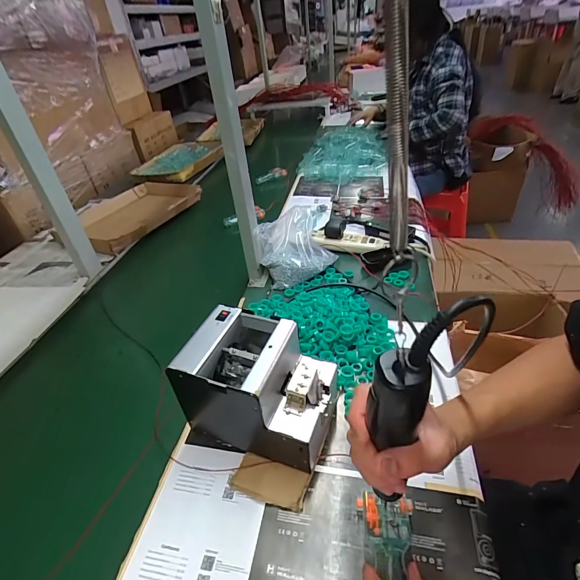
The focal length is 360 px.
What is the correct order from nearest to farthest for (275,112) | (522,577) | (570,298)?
(522,577), (570,298), (275,112)

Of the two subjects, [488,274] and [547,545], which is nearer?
[547,545]

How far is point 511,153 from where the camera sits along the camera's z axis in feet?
6.913

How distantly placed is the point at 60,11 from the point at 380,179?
1.251 meters

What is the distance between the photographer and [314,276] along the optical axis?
79.9 centimetres

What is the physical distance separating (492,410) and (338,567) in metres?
0.238

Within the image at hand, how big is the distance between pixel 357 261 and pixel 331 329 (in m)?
0.273

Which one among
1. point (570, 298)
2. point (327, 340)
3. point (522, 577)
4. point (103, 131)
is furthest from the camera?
point (103, 131)

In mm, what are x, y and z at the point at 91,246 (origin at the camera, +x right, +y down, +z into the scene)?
(-499, -109, 901)

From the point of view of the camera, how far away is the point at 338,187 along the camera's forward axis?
1.237 metres

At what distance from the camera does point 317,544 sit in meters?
0.409

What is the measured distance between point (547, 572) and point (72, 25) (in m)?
1.877

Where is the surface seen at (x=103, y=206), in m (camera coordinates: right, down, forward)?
(-0.666, -0.298, 1.284)

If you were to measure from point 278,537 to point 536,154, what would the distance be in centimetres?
266.0

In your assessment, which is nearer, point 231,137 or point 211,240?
point 231,137

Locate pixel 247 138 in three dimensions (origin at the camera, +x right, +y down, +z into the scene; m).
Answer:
(-0.204, -0.722, 1.713)

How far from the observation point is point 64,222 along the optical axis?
81.5cm

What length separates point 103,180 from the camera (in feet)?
5.175

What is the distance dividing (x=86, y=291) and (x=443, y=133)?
1455 mm

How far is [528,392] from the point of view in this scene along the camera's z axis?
387 mm

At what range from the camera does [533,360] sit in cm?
42.8

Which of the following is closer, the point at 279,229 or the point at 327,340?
the point at 327,340

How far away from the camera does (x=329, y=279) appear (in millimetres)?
802
